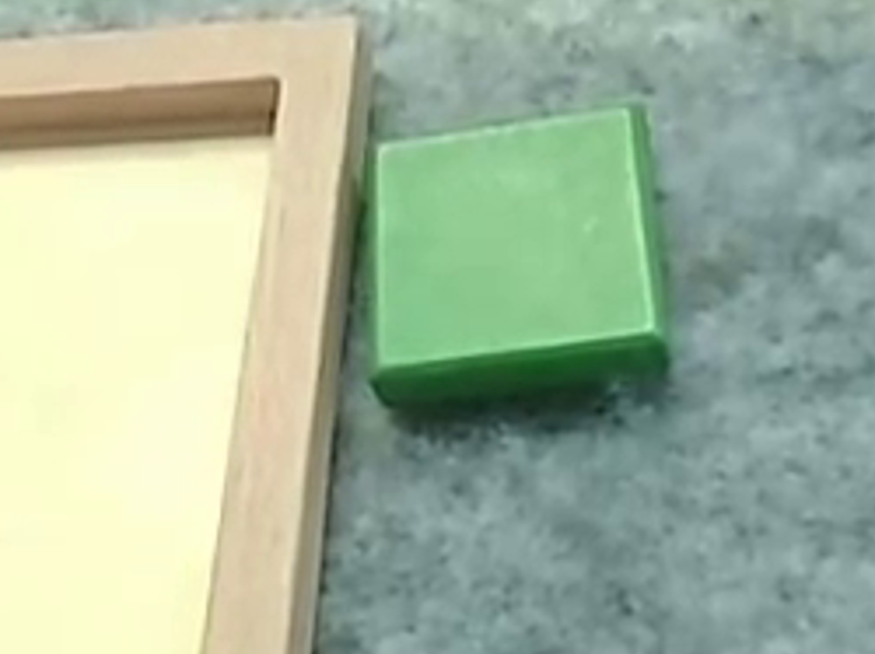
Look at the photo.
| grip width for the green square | 34 mm |
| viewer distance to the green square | 187 mm |
